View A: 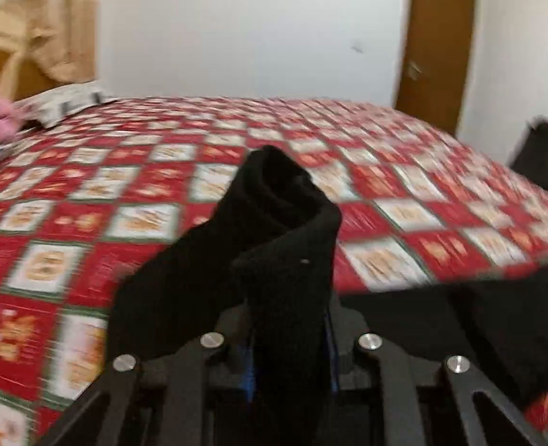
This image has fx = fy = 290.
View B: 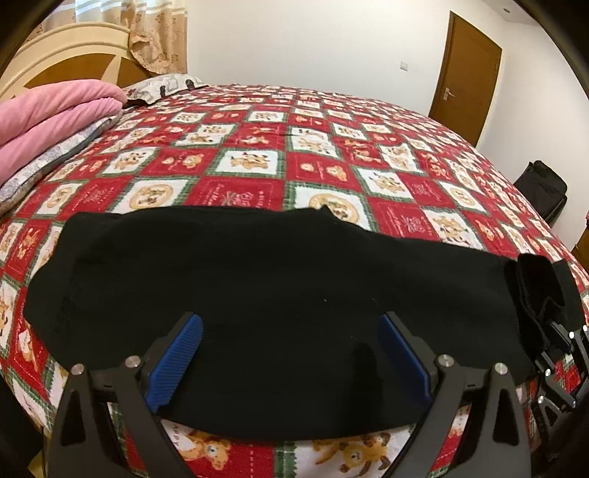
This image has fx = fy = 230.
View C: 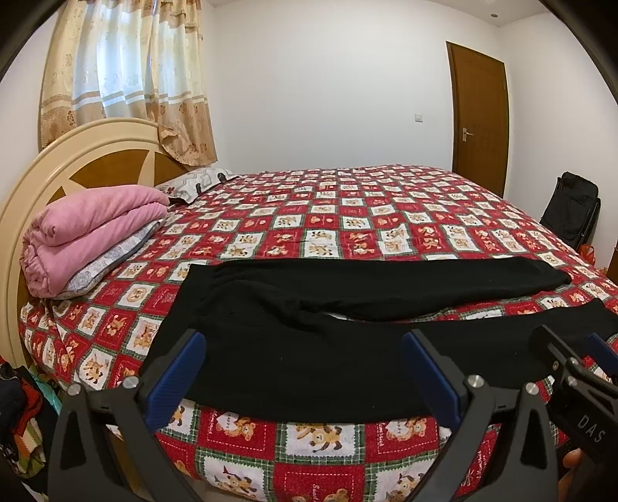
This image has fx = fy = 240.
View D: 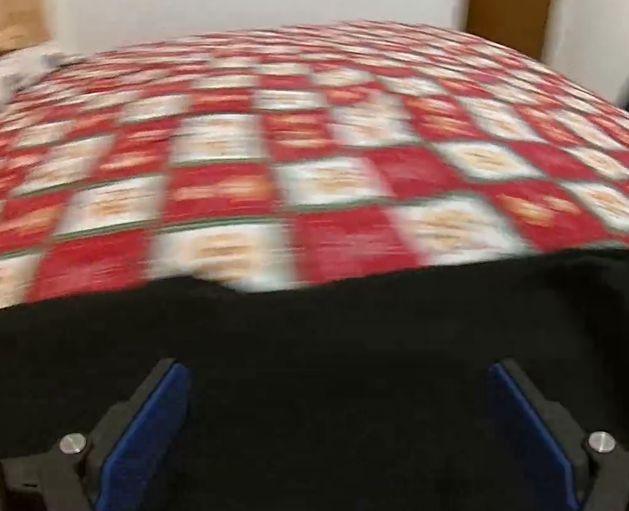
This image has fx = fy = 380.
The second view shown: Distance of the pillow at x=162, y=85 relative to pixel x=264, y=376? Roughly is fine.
1126 mm or so.
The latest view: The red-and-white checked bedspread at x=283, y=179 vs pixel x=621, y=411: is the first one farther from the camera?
yes
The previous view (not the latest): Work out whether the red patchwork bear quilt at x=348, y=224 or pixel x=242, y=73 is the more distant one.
Pixel x=242, y=73 is farther.
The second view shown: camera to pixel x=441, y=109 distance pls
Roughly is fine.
That's 1670 mm.
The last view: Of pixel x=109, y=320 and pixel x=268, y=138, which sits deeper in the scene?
It would be pixel x=268, y=138.
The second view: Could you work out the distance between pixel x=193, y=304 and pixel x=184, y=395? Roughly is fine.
approx 54 mm
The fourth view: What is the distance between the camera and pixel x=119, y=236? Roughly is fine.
Around 258 mm.
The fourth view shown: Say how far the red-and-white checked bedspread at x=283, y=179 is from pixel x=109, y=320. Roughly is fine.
Looks like 197 mm.
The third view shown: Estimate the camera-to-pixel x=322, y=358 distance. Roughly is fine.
276 mm, roughly.
